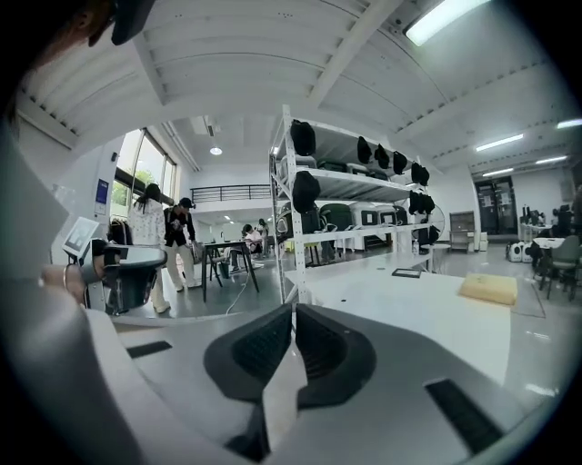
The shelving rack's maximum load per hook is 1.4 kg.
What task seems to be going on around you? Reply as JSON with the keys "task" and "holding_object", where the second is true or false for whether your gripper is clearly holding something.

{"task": "unclear, possibly handling items at the table or rack", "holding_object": false}

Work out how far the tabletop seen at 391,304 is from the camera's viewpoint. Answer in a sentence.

From the lens, the tabletop seen at 391,304 is about 0.36 m away.

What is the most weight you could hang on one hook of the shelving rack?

1.4 kg

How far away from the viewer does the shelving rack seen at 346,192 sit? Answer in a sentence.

The camera's distance to the shelving rack seen at 346,192 comes out to 1.34 m.

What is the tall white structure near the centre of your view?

It is a shelving rack with black caps hanging from it.

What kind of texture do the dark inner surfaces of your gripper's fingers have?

A ridged, textured grip pattern

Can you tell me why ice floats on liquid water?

Ice floats because it is less dense than liquid water.

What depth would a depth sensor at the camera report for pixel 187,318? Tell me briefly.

The image puts pixel 187,318 at a depth of 1.03 m.

